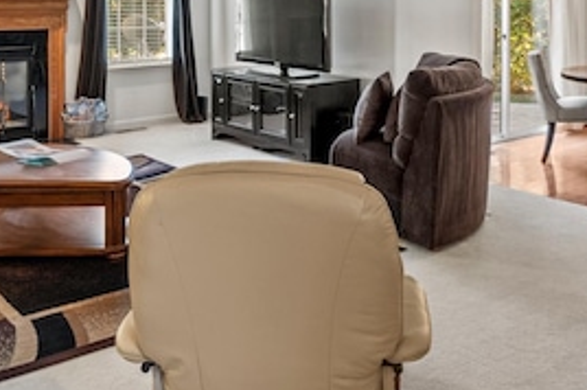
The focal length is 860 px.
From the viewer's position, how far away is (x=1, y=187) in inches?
177

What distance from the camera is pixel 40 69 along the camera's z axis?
7.95 meters

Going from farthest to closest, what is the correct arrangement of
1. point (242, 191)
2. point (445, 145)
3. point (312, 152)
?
1. point (312, 152)
2. point (445, 145)
3. point (242, 191)

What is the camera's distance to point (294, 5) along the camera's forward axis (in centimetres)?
721

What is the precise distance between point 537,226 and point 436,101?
1129mm

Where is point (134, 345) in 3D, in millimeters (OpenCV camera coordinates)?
(-411, 387, 2366)

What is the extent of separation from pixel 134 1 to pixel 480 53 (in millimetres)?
3799

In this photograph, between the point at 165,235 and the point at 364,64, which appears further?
the point at 364,64

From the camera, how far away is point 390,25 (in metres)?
6.92

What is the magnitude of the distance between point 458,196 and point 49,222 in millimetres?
2367

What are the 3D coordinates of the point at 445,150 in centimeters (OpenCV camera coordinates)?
(80, -24, 445)

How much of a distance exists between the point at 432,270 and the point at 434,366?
1106 millimetres

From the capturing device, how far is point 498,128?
7.95 metres

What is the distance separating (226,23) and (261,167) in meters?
7.10

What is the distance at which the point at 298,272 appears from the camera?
84.1 inches

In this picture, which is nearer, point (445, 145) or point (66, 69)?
point (445, 145)

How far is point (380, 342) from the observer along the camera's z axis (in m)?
2.23

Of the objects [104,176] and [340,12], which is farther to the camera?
[340,12]

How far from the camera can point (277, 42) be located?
7.45m

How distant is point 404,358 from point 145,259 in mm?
705

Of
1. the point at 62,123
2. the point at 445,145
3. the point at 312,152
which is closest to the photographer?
the point at 445,145

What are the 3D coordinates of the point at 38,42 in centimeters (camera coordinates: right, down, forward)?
(-229, -139, 788)

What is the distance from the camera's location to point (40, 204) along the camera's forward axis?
4.52 meters
